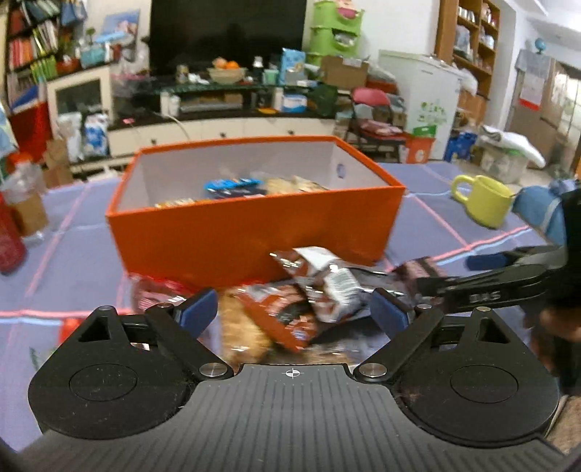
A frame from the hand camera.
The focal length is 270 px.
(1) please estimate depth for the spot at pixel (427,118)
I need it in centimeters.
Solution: That's 178.7 centimeters.
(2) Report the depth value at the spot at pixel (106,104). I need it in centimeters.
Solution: The depth is 119.5 centimeters.
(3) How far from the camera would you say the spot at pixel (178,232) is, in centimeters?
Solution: Approximately 20.9 centimeters.
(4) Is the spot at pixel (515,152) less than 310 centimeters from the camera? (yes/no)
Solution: Yes
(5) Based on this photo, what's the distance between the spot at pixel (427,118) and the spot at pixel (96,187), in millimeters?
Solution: Roughly 2093 millimeters.
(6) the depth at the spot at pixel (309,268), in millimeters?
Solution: Roughly 223 millimeters.
